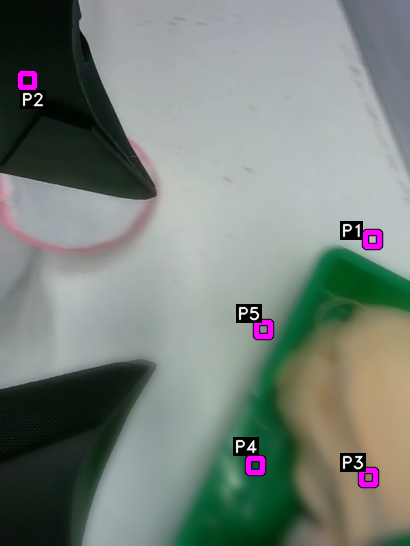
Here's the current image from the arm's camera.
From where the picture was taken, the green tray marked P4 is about 276 mm away.
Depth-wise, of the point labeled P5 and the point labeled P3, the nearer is the point labeled P3.
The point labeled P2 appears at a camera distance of 62 mm.
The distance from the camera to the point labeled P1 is 351 mm.
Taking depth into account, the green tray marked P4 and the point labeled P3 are 87 mm apart.
